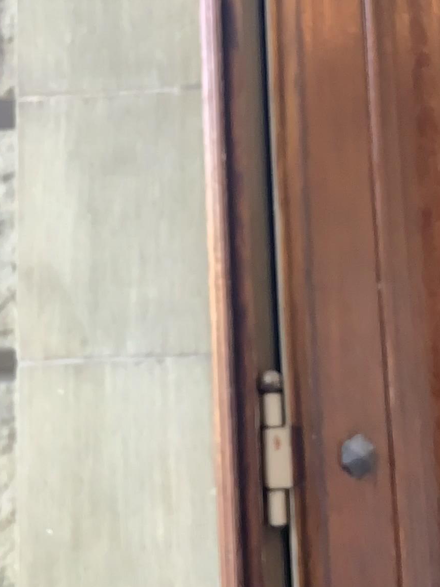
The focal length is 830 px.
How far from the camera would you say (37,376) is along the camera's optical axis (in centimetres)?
154

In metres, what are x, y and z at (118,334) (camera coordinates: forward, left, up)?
(1.53, 0.19, -0.08)

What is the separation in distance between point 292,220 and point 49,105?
553 millimetres

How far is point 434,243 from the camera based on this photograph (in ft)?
4.59

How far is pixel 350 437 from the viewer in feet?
4.31

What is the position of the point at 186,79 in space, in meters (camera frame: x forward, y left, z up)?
(1.54, 0.06, 0.40)

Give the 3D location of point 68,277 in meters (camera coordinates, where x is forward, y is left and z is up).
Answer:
(1.54, 0.28, 0.03)

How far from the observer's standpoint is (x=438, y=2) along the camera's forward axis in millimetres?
1432

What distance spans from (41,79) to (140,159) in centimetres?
25

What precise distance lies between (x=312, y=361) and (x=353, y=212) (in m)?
0.25

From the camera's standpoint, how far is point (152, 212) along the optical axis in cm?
153

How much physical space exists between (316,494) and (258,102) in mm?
641

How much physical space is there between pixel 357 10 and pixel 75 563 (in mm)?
1088

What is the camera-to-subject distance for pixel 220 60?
1311 mm

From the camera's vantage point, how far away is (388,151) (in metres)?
1.39

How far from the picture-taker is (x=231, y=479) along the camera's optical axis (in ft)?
4.49

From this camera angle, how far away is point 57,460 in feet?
5.00

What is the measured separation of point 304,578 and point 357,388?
0.30m
